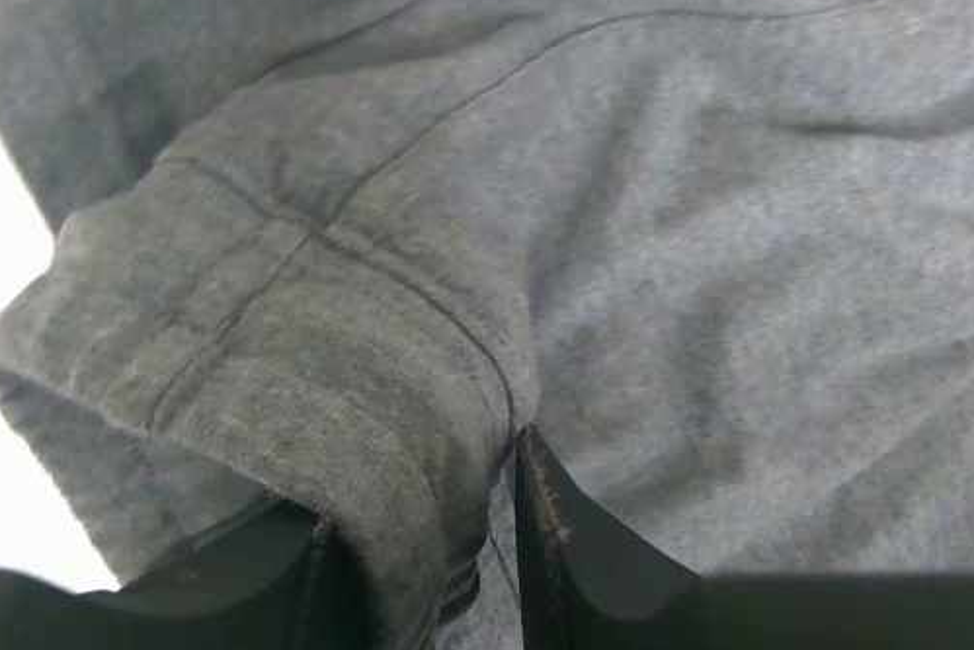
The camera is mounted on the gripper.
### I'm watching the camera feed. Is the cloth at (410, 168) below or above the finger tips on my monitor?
above

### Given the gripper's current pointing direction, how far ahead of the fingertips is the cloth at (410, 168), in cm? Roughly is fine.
3 cm

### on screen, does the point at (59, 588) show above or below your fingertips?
below

